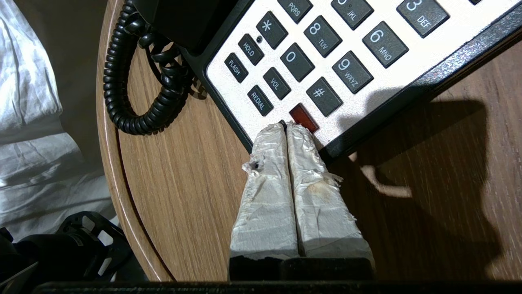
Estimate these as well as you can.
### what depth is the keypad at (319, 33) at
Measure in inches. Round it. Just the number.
4

